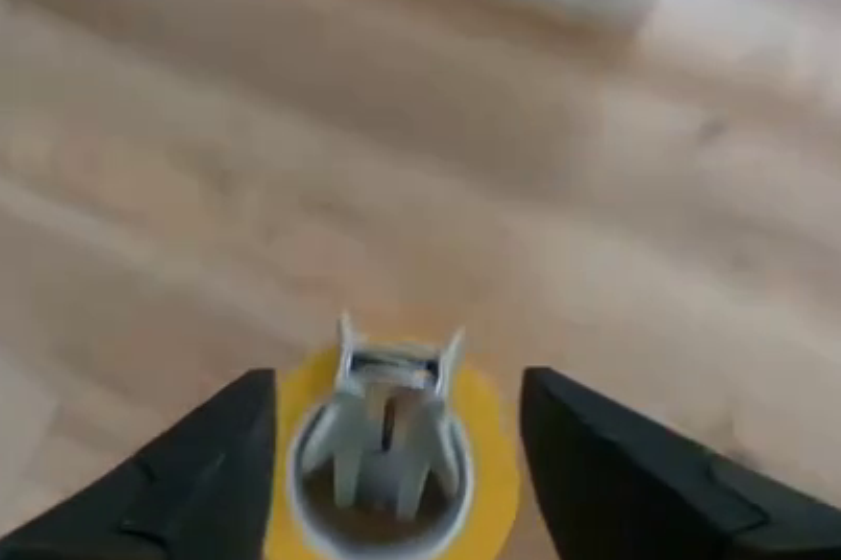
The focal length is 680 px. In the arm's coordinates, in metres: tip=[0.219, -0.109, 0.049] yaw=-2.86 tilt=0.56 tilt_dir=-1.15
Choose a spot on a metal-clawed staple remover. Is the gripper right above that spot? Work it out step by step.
Metal-clawed staple remover: at (385, 427)
Where the gripper would land: (412, 396)
Gap right in the image ≈ -0.006 m
Gap up in the image ≈ -0.007 m
Image right, in the arm's axes = (cos(yaw), sin(yaw)) = (cos(-2.86), sin(-2.86)) = (-0.961, -0.278)
Image up, in the arm's axes = (-sin(yaw), cos(yaw)) = (0.278, -0.961)
Move = gap right × image right + gap up × image up = -0.006 × (-0.961, -0.278) + (-0.007) × (0.278, -0.961) = (0.004, 0.008) m
Goal = tip + move = (0.219, -0.109) + (0.004, 0.008) = (0.223, -0.101) m
Length of the move = √(0.004² + 0.008²) = 0.009 m
Lined up (within 0.02 m)? 0.009 < 0.02, so yes
